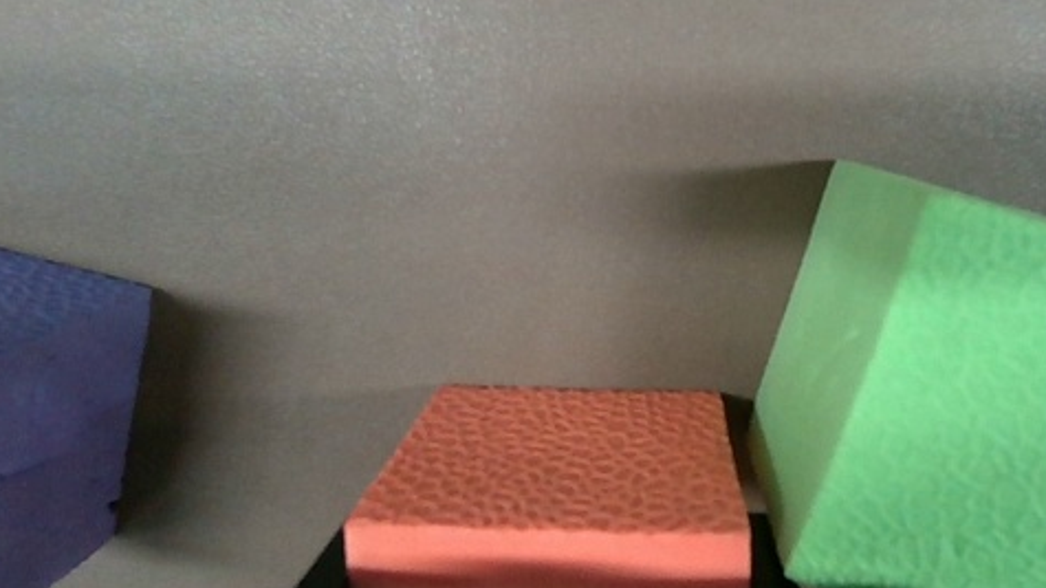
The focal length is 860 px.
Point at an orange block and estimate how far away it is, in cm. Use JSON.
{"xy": [551, 540], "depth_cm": 12.6}
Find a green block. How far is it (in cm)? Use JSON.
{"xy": [1031, 426], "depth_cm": 11.3}
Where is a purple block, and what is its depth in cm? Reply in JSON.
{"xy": [23, 344], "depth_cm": 14.3}
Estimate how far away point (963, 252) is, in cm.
11.0
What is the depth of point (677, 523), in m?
0.13
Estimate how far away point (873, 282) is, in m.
0.12
